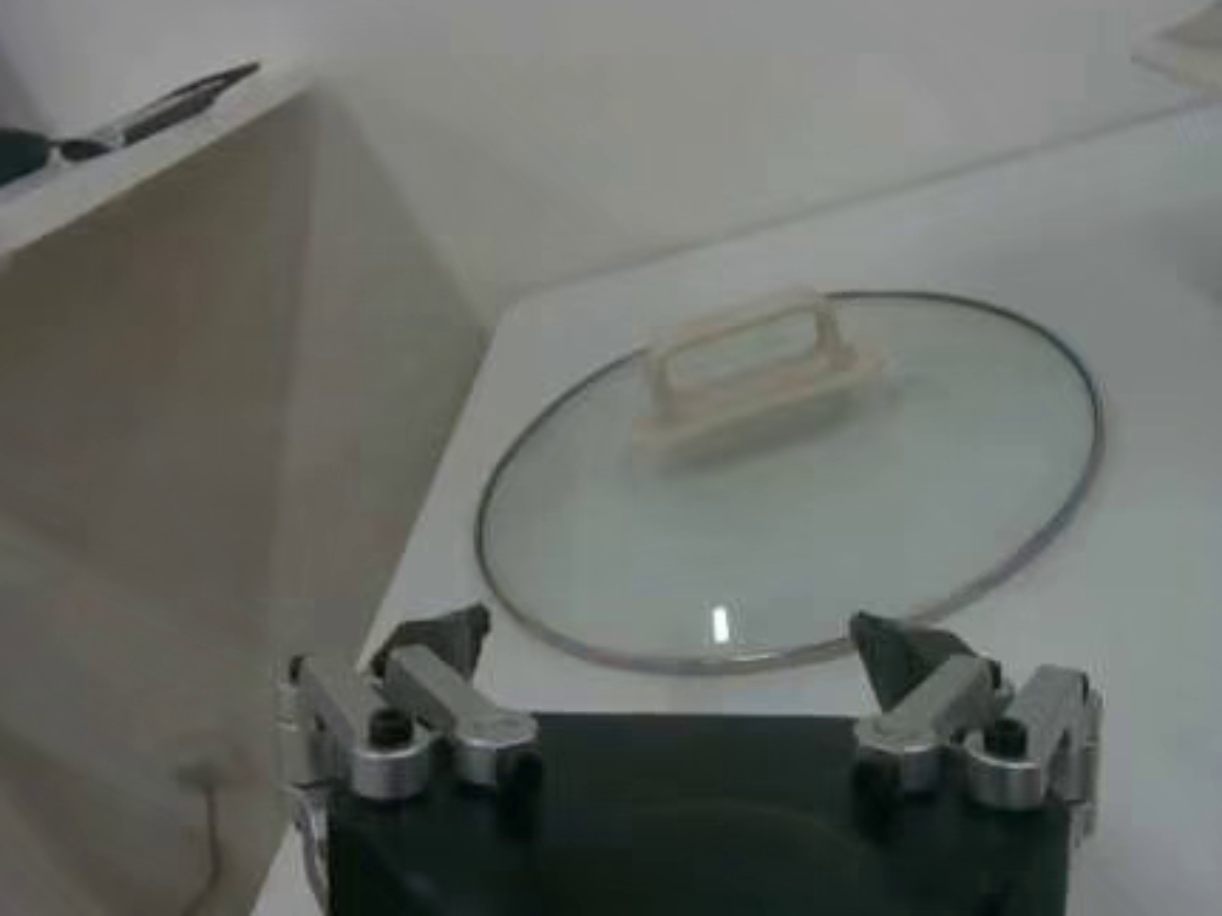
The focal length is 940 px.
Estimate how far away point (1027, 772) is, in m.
0.140
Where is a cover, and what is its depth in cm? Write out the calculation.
Pixel: (860, 480)
Opposite edges: (483, 576), (1095, 389)
Apparent size = sqrt((1095 - 483)^2 + (576 - 389)^2) = 640 px
Actual size: about 27.1 cm
Depth = focal length * actual size / apparent size = 940 * 27.1 / 640 = 39.8 cm
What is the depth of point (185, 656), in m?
0.919
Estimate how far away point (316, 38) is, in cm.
63.5
